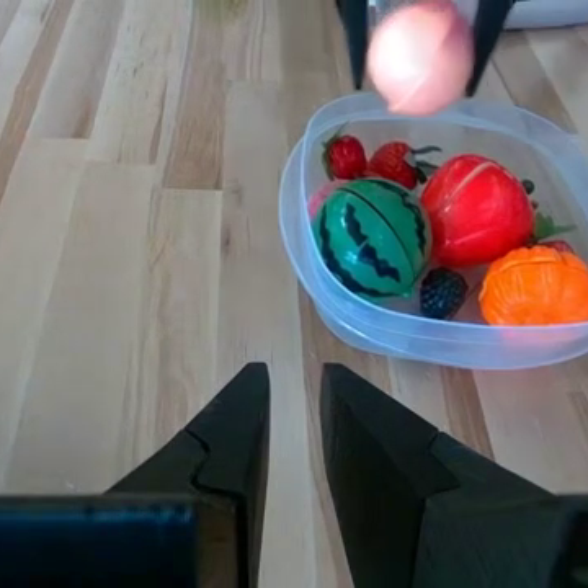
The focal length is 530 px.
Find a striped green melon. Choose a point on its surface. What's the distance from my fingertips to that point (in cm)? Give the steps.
Where the fingertips would meet: at (304, 391), depth ≈ 11.0 cm
Striped green melon: at (373, 237), depth ≈ 23.4 cm
Forward = object depth − fingertip depth = 23.4 − 11.0 = 12.4 cm
Right of the fingertips ≈ 4.2 cm
Down from the fingertips ≈ -4.6 cm
Total distance = √(forward² + right² + down²) = √(12.4² + 4.2² + (-4.6)²) = 13.9 cm
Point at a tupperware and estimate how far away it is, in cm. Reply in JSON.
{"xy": [579, 213], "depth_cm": 33.9}
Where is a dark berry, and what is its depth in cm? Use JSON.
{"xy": [441, 293], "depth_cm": 26.4}
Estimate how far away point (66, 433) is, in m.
0.24
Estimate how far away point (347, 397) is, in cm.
8.8
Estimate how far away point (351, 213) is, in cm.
23.7
